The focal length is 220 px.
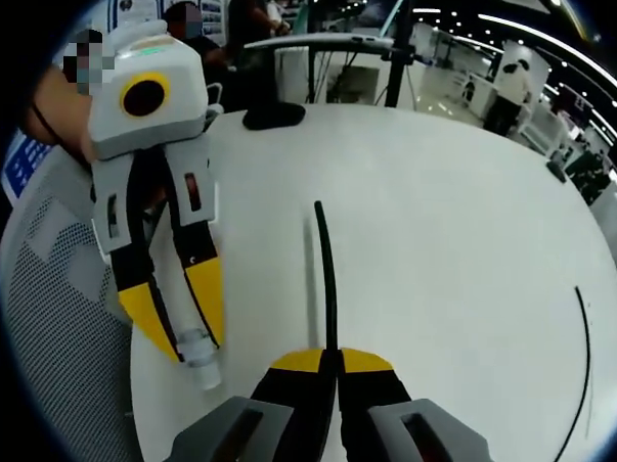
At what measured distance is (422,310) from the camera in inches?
5.58

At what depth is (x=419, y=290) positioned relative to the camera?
15.2 centimetres

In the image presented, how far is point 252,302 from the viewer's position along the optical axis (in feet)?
0.494

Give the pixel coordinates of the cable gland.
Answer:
(200,361)

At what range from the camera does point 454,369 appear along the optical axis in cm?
11.0

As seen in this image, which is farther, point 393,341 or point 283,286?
point 283,286

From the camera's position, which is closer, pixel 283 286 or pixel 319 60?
pixel 283 286

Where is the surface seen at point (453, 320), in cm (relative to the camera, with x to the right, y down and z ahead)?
(11.5, 7.0, 13.4)

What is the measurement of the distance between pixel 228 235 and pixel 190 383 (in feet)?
0.427

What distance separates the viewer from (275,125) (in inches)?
11.84

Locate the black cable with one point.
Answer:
(326, 266)

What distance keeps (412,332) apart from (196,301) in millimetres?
144

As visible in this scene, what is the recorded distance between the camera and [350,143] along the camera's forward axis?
274 millimetres

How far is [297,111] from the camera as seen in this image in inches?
11.93

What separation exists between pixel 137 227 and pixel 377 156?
26.1 centimetres

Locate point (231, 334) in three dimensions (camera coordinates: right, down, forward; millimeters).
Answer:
(-56, 73, 135)

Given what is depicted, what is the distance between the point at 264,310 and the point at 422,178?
0.744 ft

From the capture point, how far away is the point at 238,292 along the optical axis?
15.5 cm
